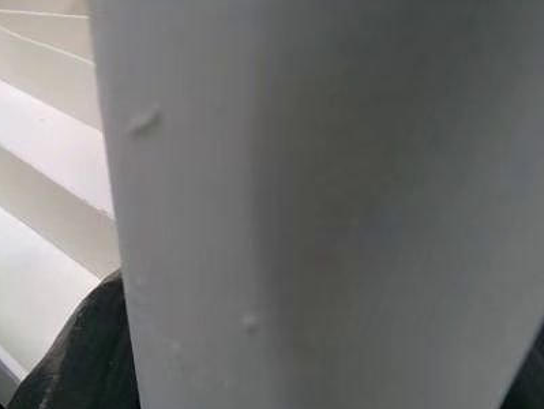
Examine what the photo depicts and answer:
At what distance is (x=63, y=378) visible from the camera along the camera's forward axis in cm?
5.8

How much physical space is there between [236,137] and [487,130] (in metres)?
0.023

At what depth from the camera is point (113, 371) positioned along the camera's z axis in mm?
59

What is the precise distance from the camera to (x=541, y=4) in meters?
0.047

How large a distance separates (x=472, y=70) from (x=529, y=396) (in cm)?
3.5

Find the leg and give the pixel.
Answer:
(336, 241)

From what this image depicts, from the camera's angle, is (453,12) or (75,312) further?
(75,312)

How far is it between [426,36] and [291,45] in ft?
0.037

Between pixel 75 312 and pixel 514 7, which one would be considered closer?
pixel 514 7

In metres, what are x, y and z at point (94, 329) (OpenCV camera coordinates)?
(-0.021, 0.015, 0.064)

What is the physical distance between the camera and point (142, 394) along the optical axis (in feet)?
0.193

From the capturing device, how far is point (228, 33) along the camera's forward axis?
4.9cm

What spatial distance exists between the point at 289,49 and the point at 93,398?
40mm

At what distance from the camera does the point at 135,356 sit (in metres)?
0.060

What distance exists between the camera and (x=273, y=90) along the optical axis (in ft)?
0.165

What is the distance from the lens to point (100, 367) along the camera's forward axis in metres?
0.059

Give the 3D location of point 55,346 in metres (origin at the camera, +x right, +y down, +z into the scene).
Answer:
(-0.026, 0.017, 0.063)
